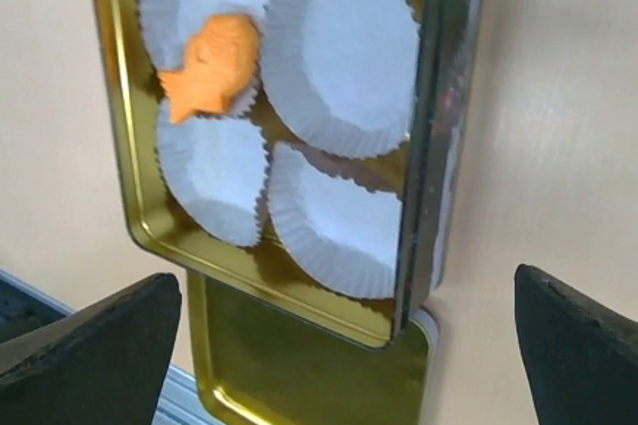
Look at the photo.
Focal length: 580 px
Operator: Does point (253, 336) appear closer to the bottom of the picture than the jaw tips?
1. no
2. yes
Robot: 2
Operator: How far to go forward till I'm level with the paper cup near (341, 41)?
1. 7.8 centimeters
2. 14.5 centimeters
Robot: 2
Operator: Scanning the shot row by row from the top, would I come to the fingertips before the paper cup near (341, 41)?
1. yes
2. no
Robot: 2
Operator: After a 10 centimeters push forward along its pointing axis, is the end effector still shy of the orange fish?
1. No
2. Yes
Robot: 2
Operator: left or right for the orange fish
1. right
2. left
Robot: 2
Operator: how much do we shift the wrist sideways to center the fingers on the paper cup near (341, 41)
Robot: left: 0.5 centimeters
